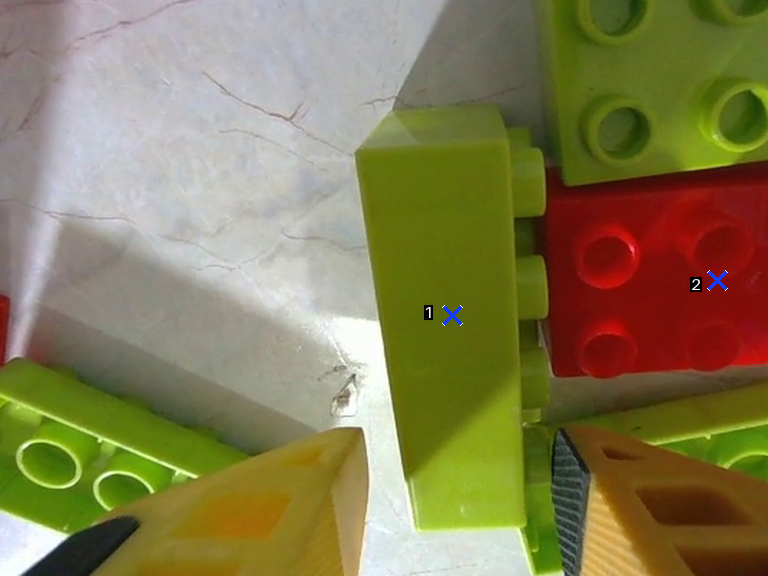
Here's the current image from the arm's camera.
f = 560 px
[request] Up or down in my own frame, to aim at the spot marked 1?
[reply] up
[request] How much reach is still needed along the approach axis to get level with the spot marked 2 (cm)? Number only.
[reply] 0.5
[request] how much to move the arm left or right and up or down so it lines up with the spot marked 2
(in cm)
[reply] right 3.8, up 3.1
